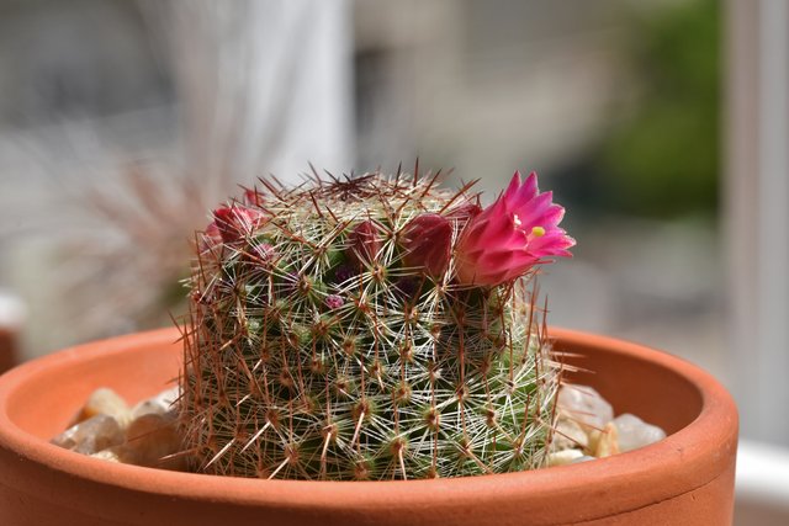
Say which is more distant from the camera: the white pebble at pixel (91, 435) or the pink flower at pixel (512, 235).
the white pebble
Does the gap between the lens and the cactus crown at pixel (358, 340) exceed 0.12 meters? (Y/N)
Y
